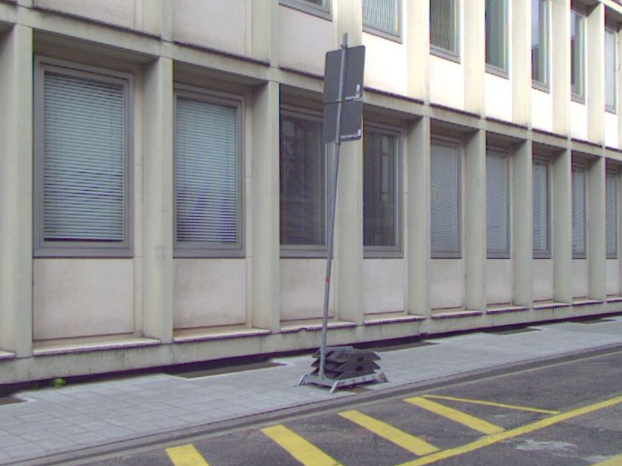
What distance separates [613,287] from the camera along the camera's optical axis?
20.7 m

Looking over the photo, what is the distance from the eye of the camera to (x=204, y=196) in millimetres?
10555

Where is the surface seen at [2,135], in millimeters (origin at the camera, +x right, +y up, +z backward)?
(-3388, 1026, -8261)

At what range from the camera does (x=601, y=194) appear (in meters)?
19.8

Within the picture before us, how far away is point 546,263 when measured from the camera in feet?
59.0

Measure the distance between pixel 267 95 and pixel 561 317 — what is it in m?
10.2

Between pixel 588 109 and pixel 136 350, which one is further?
pixel 588 109

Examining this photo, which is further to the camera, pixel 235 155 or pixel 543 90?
pixel 543 90

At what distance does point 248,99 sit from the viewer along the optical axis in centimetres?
1118

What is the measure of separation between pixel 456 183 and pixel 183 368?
24.8 ft

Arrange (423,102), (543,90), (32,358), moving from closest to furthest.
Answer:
(32,358) < (423,102) < (543,90)

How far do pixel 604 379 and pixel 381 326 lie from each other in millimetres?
3861

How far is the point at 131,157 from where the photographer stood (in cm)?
957

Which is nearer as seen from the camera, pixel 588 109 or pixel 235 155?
pixel 235 155

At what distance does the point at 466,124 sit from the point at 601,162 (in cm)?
611

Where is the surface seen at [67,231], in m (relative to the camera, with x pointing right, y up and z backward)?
(-2.88, 0.01, -8.93)

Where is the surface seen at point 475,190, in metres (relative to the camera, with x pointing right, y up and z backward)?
(3.18, 0.79, -15.50)

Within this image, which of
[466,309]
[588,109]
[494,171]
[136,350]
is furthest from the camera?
[588,109]

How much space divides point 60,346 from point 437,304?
8088mm

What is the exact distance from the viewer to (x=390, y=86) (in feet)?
45.2

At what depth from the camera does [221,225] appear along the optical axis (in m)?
10.8

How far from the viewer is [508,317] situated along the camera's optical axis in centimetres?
1598

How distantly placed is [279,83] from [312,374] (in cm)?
427
